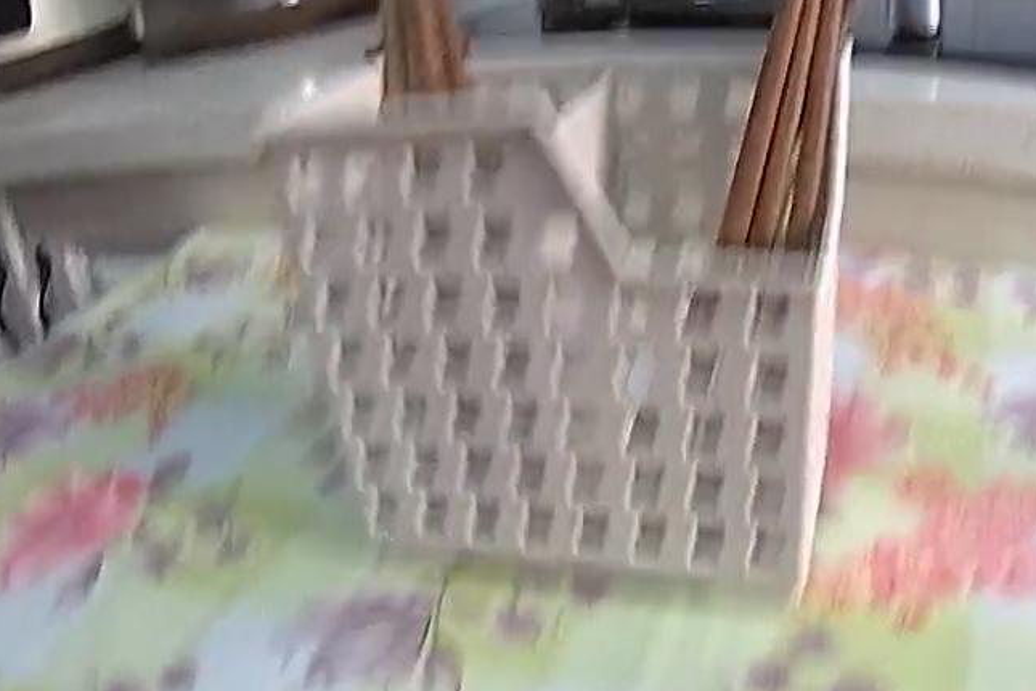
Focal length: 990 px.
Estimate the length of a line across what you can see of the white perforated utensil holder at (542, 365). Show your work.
Actual span ≈ 15.9 cm
Opposite edges: (525, 560), (559, 50)
Apparent span = √((559 − 525)² + (560 − 50)²) = 511 px
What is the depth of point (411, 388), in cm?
27.4
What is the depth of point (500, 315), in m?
0.254
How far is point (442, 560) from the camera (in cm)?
32.0
